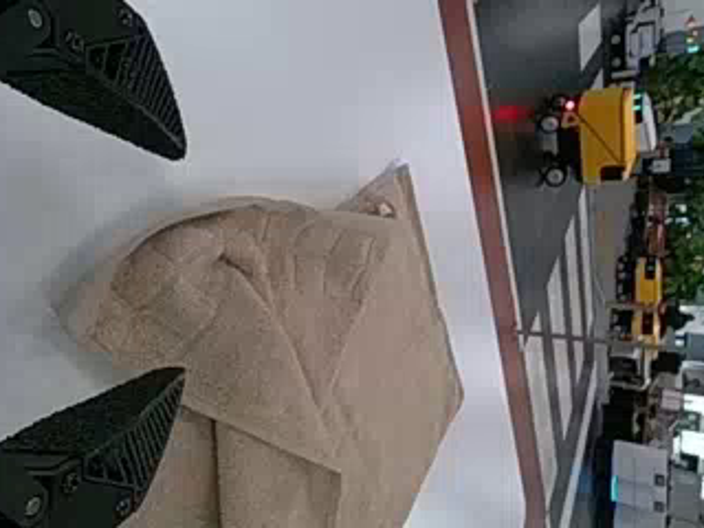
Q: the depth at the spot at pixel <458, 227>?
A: In camera coordinates, the spot at pixel <458, 227> has a depth of 597 millimetres.
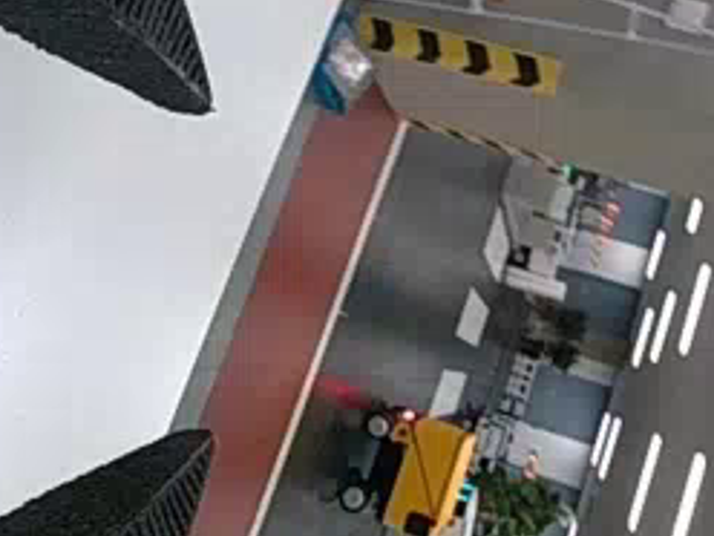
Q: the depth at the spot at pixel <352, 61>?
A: In camera coordinates, the spot at pixel <352, 61> has a depth of 2229 millimetres.
